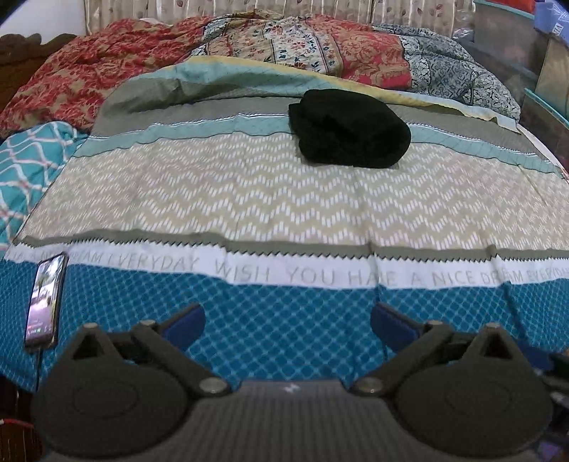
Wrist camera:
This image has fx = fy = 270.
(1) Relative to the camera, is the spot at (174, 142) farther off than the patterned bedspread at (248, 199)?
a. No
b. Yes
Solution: b
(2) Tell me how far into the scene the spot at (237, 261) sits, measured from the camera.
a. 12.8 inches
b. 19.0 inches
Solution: a
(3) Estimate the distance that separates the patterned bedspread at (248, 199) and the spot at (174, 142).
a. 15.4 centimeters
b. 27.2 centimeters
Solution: b
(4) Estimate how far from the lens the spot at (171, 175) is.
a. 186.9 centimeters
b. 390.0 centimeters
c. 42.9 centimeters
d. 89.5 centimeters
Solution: c
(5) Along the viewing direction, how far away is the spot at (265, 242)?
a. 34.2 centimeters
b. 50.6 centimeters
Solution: a
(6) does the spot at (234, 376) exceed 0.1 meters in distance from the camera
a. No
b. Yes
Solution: b
